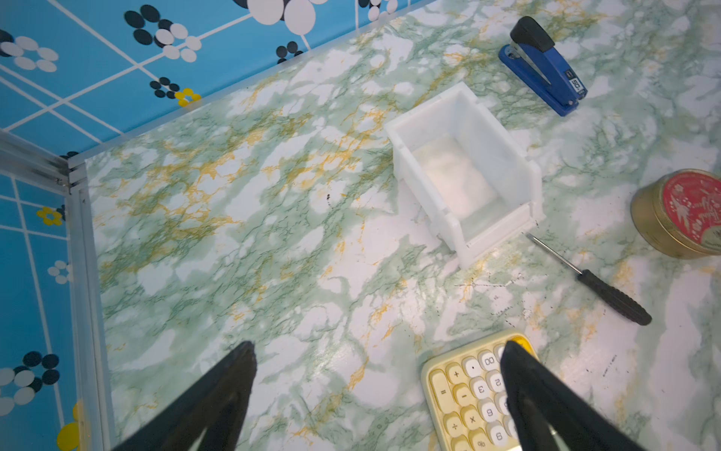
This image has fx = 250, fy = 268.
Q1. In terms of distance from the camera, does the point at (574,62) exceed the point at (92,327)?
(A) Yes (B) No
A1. (A) Yes

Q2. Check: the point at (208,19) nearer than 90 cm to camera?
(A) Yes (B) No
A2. (A) Yes

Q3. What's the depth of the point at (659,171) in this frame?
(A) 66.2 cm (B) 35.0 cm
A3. (B) 35.0 cm

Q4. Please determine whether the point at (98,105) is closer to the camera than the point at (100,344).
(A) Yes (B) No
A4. (B) No

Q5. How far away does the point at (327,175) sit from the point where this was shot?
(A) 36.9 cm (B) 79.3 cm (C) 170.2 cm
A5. (A) 36.9 cm

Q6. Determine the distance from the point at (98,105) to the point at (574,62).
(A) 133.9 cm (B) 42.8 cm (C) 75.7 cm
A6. (C) 75.7 cm

